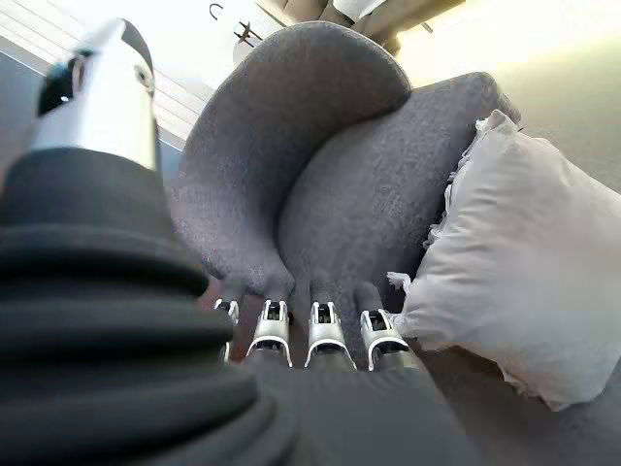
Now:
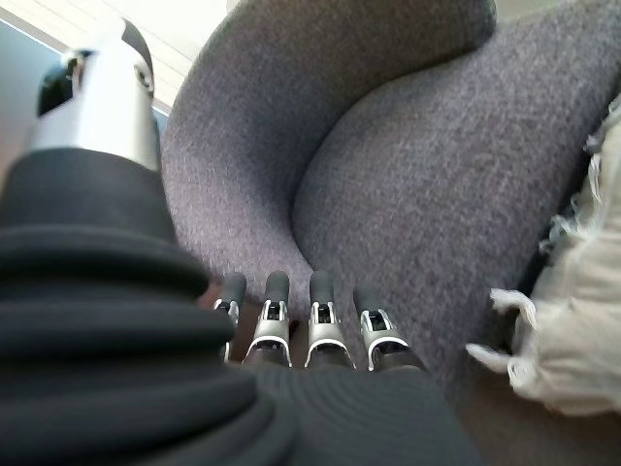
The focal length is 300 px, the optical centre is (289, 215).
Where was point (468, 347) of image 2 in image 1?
hidden
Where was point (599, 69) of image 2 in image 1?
[455, 129]
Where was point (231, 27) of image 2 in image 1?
[230, 87]
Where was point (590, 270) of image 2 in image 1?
[434, 255]
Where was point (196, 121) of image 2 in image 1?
[203, 156]
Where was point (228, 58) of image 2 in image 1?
[227, 109]
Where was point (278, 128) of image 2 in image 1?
[266, 161]
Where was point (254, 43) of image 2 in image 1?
[247, 98]
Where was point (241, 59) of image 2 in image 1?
[237, 110]
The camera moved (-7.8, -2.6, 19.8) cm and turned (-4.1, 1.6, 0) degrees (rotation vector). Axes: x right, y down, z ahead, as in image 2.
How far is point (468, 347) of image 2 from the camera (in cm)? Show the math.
Match in image 1: hidden, so can't triangulate
Estimated depth ≈ 37.5 cm
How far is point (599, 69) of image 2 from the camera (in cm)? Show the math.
Match in image 1: (455, 129)
Lens distortion: too large to triangulate
Estimated depth ≈ 36.5 cm
